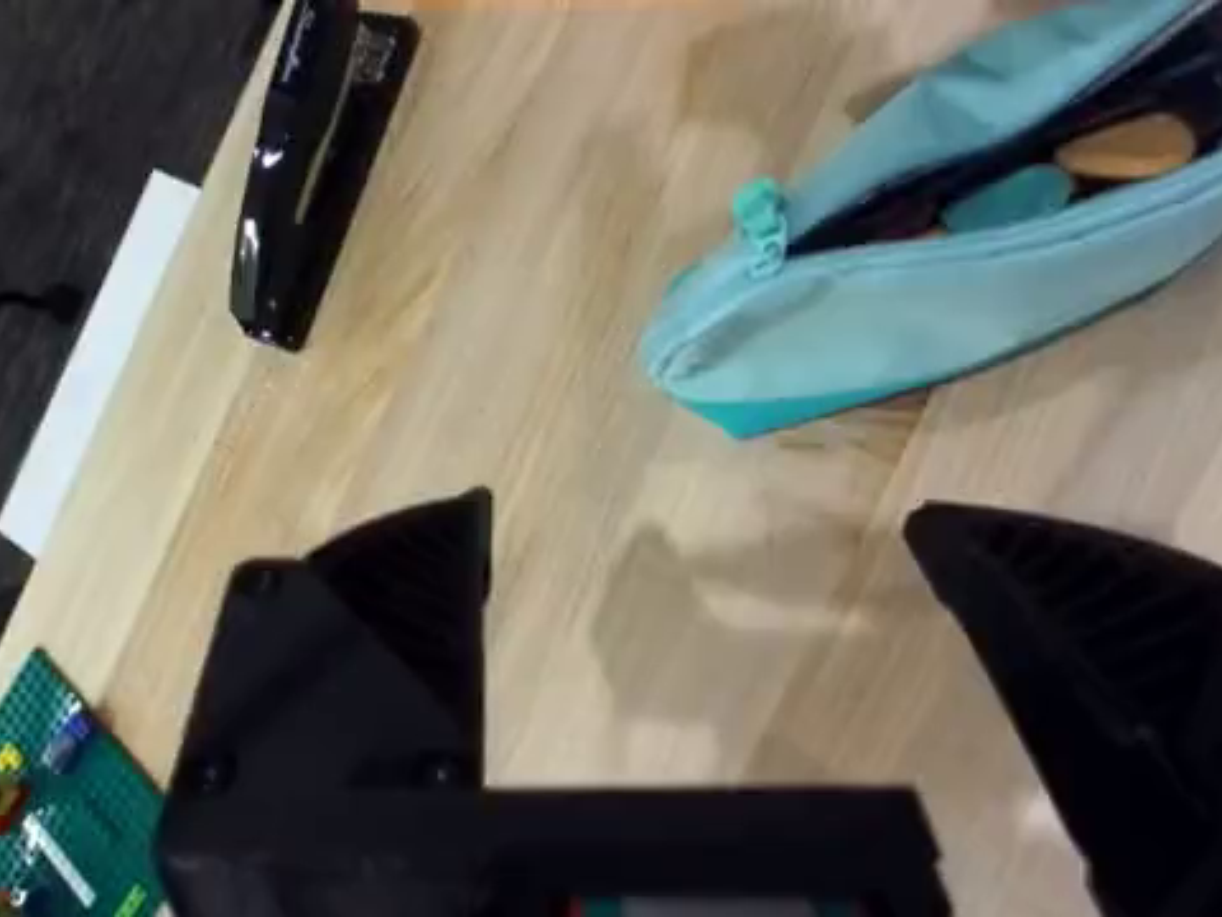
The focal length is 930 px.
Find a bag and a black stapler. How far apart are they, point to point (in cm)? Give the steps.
Bag: at (795, 334), depth: about 32.9 cm
Black stapler: at (342, 62), depth: about 46.5 cm
Offset in the image plane: about 24.0 cm
Depth offset = 46.5 - 32.9 = 13.6 cm
Total distance = sqrt(offset in the image plane^2 + depth offset^2) = sqrt(24.0^2 + 13.6^2) = 27.6 cm
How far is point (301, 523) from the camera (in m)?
0.484
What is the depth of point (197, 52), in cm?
176.6
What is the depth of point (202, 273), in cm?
54.0
